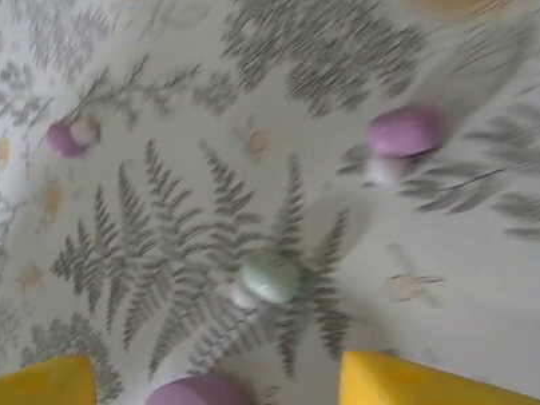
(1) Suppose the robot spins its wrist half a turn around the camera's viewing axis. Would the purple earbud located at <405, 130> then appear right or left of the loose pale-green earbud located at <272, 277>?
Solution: left
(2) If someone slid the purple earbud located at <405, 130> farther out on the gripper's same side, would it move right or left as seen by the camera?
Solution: right
